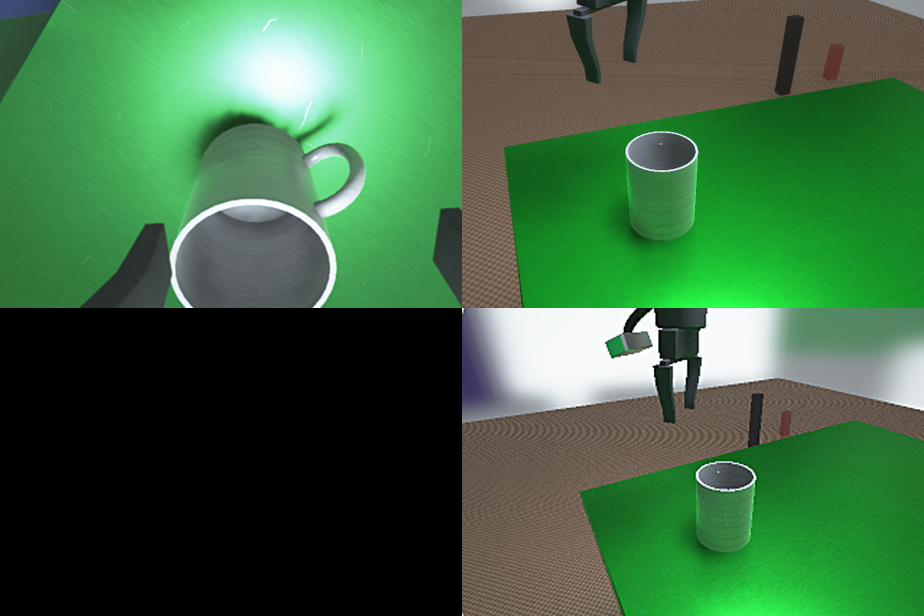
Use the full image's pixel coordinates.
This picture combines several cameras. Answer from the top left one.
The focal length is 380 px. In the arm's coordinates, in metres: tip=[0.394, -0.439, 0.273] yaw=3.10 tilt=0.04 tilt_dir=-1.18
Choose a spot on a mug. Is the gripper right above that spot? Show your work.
Mug: pixel (260, 244)
Where the gripper would land: (275, 79)
Gap right in the picture ≈ -0.017 m
Gap up in the picture ≈ -0.122 m
Picture right, in the arm's axes = (cos(yaw), sin(yaw)) = (cos(3.10), sin(3.10)) = (-0.999, 0.042)
Picture up, in the arm's axes = (-sin(yaw), cos(yaw)) = (-0.042, -0.999)
Move = gap right × picture right + gap up × picture up = -0.017 × (-0.999, 0.042) + (-0.122) × (-0.042, -0.999) = (0.022, 0.121) m
New position = tip + move = (0.394, -0.439) + (0.022, 0.121) = (0.416, -0.318) m
Length of the move = √(0.022² + 0.121²) = 0.123 m
Lined up (within 0.02 m)? 0.123 ≥ 0.02, so no
